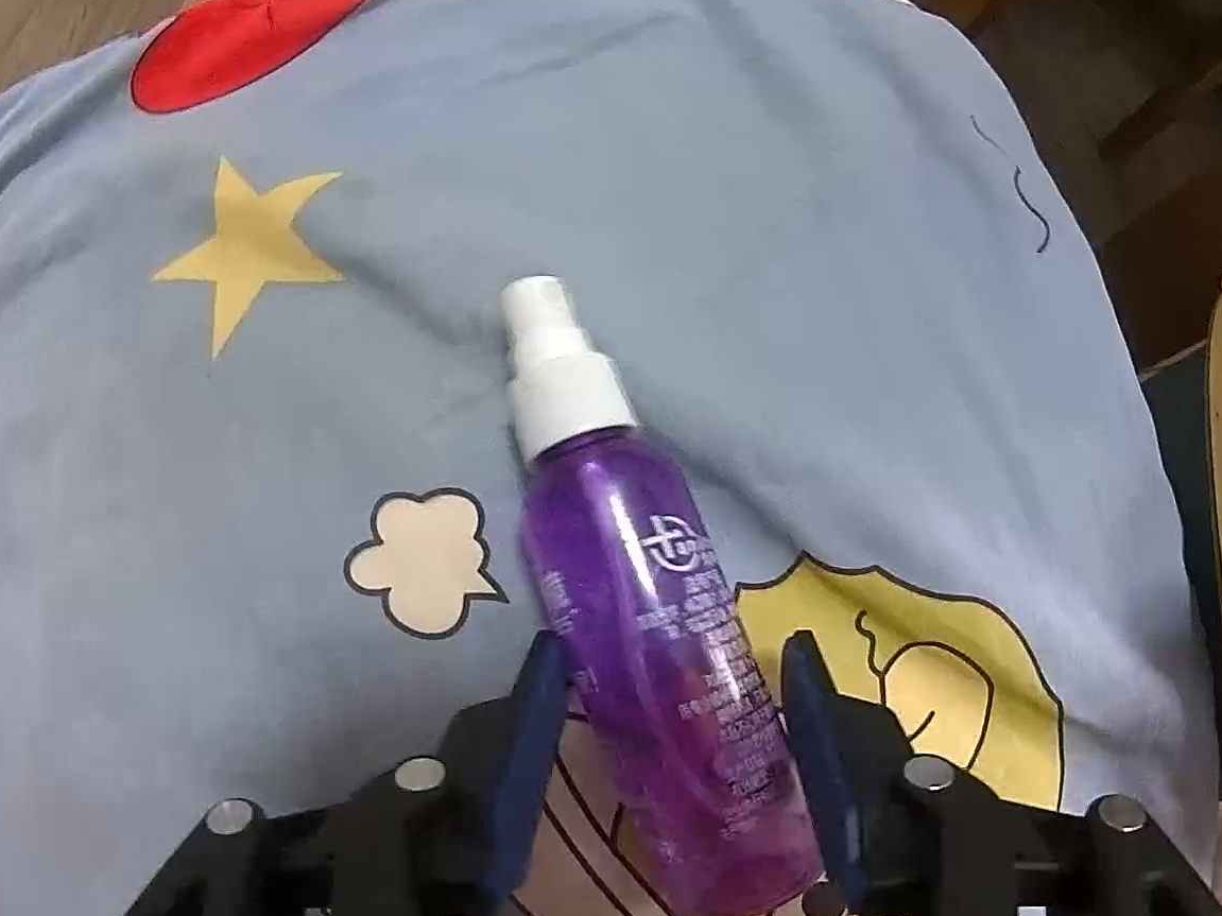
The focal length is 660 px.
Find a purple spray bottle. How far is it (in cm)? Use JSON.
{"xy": [653, 640], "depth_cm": 10.5}
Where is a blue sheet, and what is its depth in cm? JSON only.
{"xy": [791, 226], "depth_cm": 15.8}
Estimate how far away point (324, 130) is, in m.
0.134
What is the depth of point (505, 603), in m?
0.126
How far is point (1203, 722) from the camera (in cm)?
14.9
